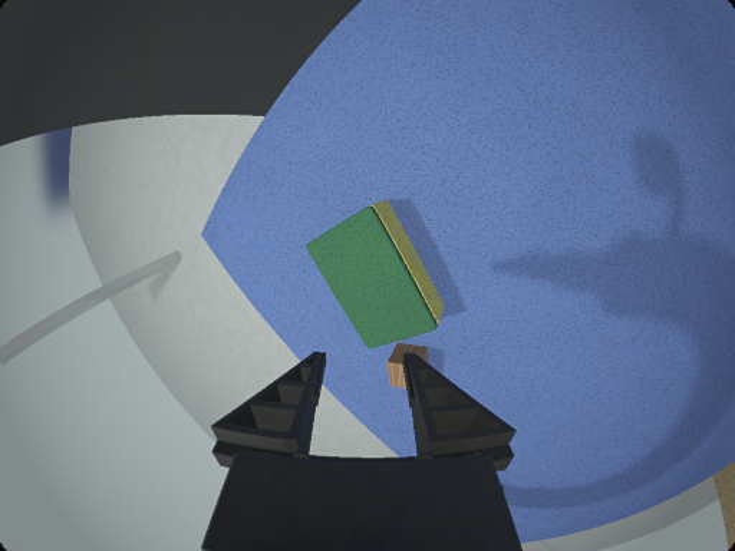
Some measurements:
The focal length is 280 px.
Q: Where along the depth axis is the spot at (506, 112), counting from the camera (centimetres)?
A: 16.5 centimetres or so.
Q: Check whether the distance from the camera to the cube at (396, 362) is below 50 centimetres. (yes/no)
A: Yes.
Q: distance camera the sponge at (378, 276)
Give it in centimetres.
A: Looks like 21.6 centimetres.
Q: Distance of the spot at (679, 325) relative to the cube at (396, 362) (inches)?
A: The distance is about 11.7 inches.
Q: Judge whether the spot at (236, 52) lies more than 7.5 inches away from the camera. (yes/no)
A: Yes.
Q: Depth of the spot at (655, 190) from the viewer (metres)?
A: Roughly 0.131 metres.
